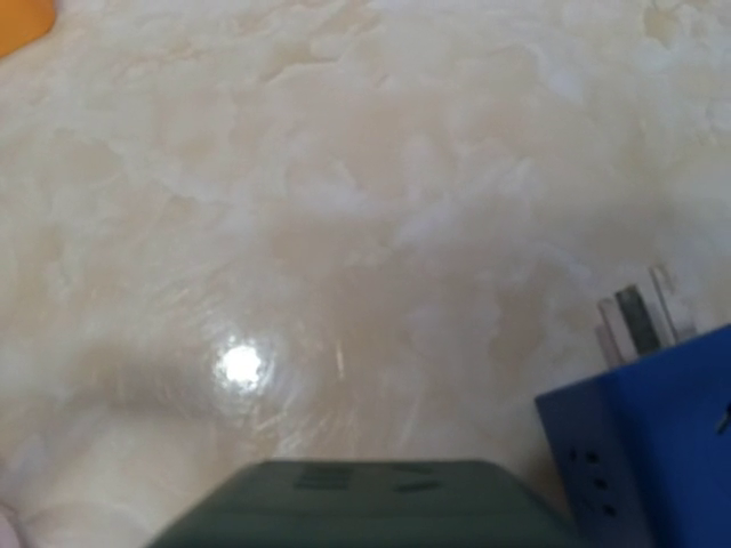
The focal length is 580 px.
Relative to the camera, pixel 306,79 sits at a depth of 196 millimetres.
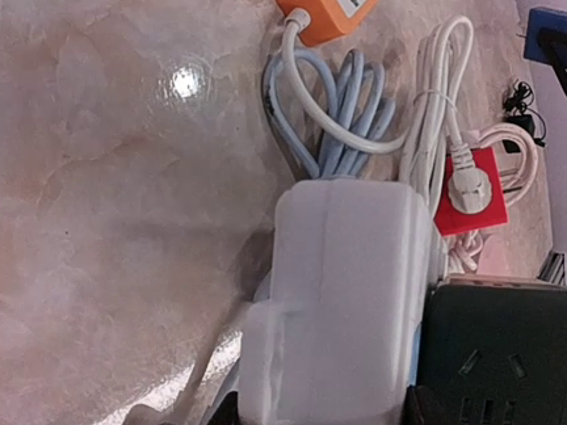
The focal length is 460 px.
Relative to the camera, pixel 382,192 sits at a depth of 91 millimetres.
